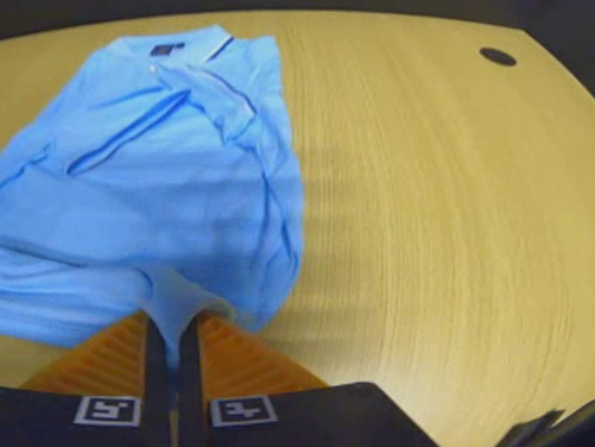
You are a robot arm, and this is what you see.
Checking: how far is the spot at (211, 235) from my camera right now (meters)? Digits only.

0.276

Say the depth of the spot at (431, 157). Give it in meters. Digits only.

0.349

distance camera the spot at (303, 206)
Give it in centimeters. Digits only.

30.4

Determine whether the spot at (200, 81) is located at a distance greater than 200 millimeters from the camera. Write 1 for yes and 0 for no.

1

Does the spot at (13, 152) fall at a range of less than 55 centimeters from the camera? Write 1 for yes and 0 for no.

1

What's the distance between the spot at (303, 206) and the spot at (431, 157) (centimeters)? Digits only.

15.9

